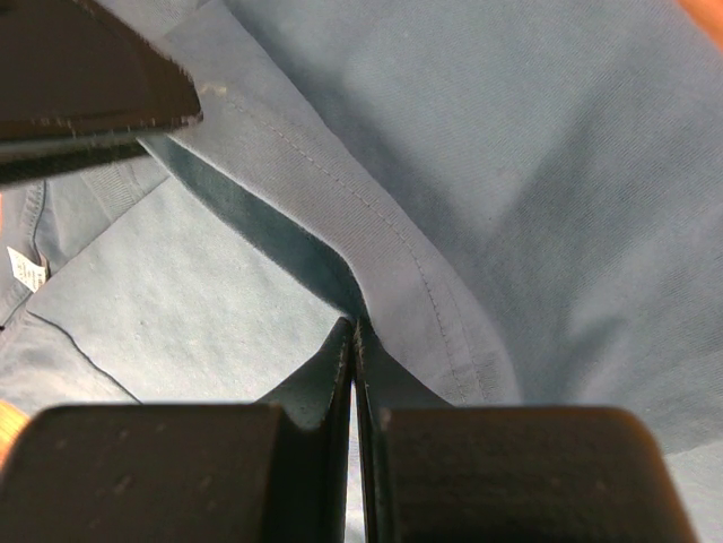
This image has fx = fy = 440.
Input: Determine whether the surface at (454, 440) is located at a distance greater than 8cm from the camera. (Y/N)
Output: N.
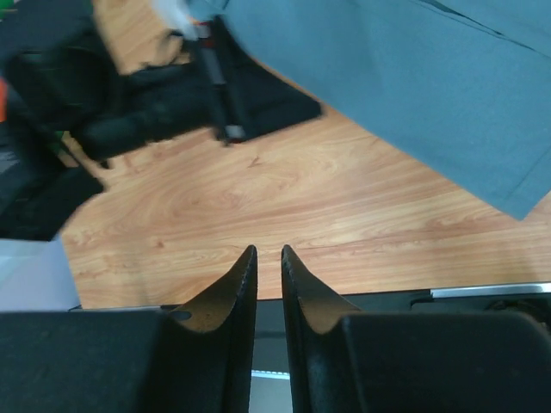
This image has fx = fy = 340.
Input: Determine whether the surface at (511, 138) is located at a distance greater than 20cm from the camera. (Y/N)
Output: Y.
